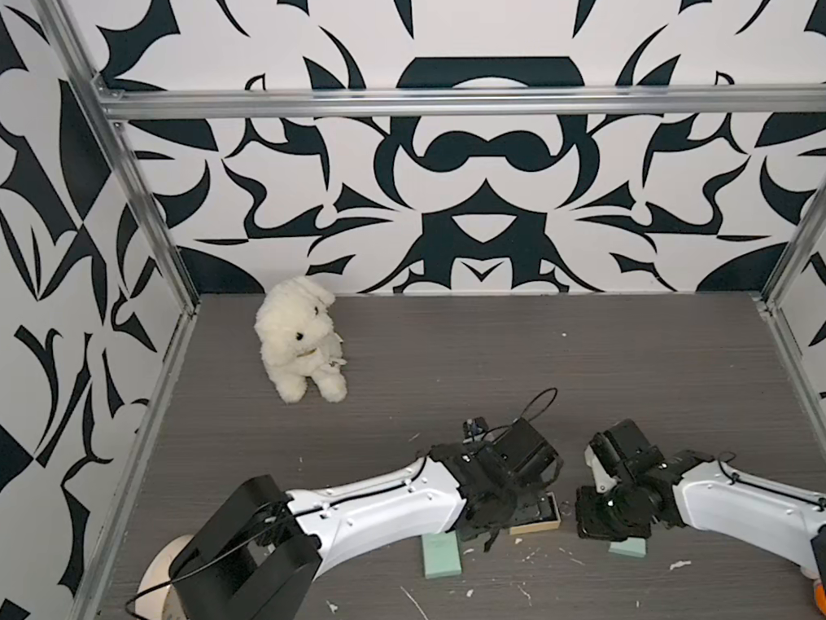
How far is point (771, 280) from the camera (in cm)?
124.4
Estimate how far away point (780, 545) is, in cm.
54.2
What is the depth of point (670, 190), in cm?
109.3
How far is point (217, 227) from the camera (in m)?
1.143
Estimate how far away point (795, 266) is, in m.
1.181
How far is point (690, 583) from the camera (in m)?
0.885
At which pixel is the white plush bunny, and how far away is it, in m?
(299, 340), 0.944 m
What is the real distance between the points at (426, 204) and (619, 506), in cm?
62.8
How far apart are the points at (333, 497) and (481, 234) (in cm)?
75.6
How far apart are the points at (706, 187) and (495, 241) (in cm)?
38.6
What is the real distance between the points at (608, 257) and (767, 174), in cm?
30.3
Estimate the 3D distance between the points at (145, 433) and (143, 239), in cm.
34.9
